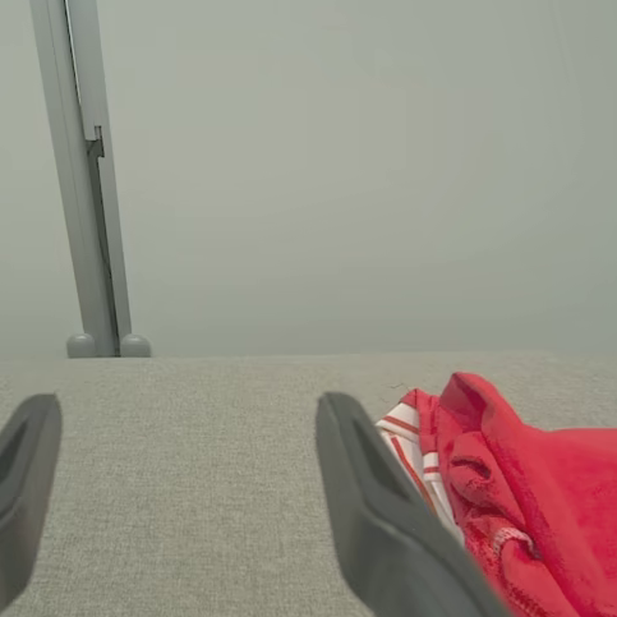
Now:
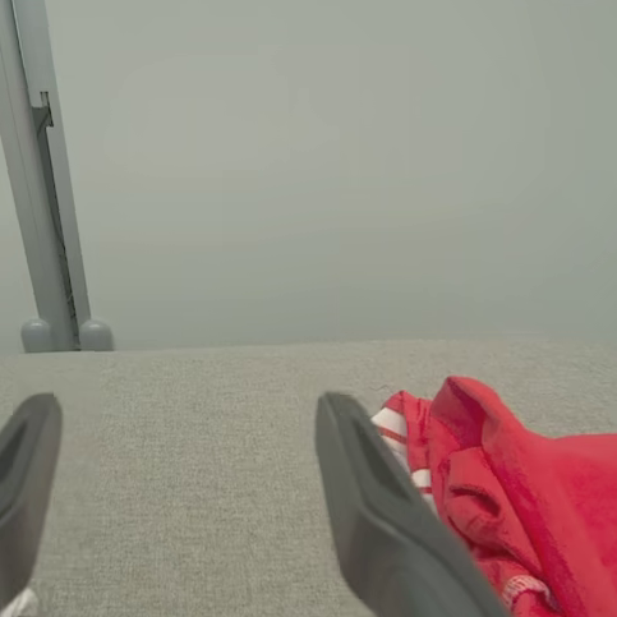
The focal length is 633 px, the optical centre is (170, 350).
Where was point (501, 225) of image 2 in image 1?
[519, 251]
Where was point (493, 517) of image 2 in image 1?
[486, 480]
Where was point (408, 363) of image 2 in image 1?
[425, 370]
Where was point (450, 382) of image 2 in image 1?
[455, 377]
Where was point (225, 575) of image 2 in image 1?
[263, 534]
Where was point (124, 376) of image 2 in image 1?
[170, 377]
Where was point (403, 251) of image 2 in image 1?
[425, 274]
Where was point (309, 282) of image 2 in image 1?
[337, 303]
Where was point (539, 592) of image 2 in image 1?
[522, 540]
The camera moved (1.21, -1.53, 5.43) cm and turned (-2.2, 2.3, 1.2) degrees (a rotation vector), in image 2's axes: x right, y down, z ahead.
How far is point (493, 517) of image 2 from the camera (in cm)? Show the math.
Same point in image 1: (486, 480)
Lens distortion: small
Corrected for the turn = (486, 480) rotated by (2.2, -2.3, -1.2) degrees = (455, 446)
Disparity in y = 446 - 517 = -71 px
Pixels from centre = 446 - 350 = 96 px
Depth = (focal length · move down - pixels from centre · move ahead) / disparity = (633 · (-1.53) - 96 · 5.43) / (-71) = (-968.49 - 521.28) / (-71) = -1489.77 / (-71) = 21.0 cm
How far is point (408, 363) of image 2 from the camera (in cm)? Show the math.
Same point in image 1: (425, 370)
Lens distortion: small
Corrected for the turn = (425, 370) rotated by (2.2, -2.3, -1.2) degrees = (396, 341)
Disparity in y = 341 - 363 = -22 px
Pixels from centre = 341 - 350 = -9 px
Depth = (focal length · move down - pixels from centre · move ahead) / disparity = (633 · (-1.53) - (-9) · 5.43) / (-22) = (-968.49 - (-48.87)) / (-22) = -919.62 / (-22) = 41.8 cm
